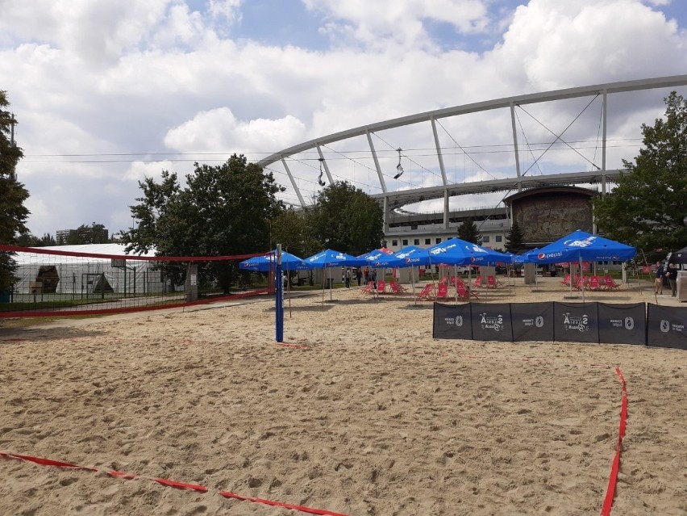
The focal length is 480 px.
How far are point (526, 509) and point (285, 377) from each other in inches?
166

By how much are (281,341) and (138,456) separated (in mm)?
6136

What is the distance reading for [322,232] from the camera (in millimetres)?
46438

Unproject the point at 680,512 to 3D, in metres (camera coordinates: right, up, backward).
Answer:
(2.26, -1.70, -3.21)

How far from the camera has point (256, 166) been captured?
96.9 ft

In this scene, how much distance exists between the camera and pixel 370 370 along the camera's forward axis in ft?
24.1

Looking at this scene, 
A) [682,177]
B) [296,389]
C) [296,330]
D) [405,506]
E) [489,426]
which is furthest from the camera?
[682,177]

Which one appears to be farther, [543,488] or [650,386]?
[650,386]

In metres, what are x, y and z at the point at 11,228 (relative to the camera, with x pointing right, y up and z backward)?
(-11.17, 0.98, -16.14)

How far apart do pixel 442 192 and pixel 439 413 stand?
225 feet

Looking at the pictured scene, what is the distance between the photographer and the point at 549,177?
63.5m

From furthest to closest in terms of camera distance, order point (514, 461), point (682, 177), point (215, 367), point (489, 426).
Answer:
1. point (682, 177)
2. point (215, 367)
3. point (489, 426)
4. point (514, 461)

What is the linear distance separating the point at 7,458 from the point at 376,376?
4.37 m

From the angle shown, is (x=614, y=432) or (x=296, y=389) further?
(x=296, y=389)

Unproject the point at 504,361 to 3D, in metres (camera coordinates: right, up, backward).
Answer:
(2.68, -1.72, -8.00)

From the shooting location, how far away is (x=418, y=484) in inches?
144

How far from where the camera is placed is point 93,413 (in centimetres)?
539

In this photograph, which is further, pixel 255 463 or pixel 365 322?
pixel 365 322

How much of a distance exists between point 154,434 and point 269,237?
72.5ft

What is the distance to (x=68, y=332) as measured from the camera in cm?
1280

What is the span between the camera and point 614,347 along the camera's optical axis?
30.2 feet

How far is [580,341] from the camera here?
974 cm

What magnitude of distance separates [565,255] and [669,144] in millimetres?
16630
